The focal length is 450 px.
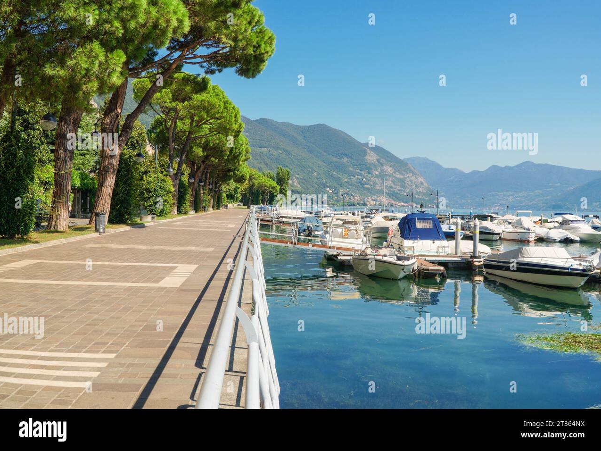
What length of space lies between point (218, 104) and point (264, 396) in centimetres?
3439

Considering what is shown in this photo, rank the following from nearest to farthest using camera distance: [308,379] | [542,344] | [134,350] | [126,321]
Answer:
1. [134,350]
2. [126,321]
3. [308,379]
4. [542,344]

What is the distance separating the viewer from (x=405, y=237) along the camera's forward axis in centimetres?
2675

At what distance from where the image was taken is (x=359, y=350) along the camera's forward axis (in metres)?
10.1

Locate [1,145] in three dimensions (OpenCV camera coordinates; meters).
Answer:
(-9.41, -2.53, 14.09)

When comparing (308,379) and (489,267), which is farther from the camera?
(489,267)

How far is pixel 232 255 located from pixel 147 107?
20.5 metres

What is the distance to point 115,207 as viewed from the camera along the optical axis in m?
23.4

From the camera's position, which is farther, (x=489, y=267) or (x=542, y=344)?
(x=489, y=267)

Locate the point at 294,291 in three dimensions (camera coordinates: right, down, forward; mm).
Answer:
(-220, 2564, 17329)

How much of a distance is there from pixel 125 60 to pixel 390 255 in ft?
43.6

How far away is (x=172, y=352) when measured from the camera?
15.9 feet

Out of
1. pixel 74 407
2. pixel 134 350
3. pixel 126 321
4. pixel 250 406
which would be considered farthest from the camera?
pixel 126 321

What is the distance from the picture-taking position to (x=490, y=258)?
22288 millimetres

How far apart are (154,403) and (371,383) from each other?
17.5 ft

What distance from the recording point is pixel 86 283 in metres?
8.48

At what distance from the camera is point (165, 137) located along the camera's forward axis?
39656mm

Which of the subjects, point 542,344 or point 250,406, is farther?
point 542,344

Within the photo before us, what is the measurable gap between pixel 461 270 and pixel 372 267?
6361mm

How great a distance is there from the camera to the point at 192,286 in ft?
27.7

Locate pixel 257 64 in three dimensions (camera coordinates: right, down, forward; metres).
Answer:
(-2.09, -7.81, 21.79)

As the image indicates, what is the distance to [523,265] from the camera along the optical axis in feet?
65.7
